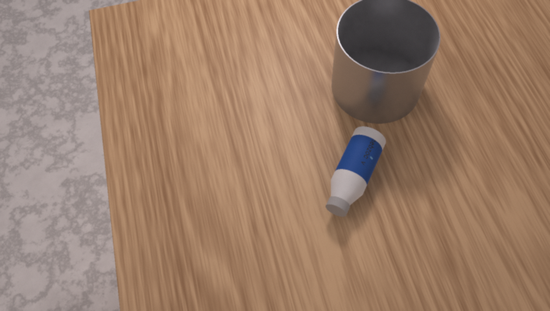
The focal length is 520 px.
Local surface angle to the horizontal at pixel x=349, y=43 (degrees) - 89 deg
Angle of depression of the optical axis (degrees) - 61 deg
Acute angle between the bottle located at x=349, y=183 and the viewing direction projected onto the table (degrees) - 29 deg
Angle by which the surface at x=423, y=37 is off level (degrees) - 90 deg
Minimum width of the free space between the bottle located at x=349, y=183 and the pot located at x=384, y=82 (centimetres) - 3.5 cm
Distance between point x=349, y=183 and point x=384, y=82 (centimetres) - 14.4 cm
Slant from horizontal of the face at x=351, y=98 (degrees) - 89 deg
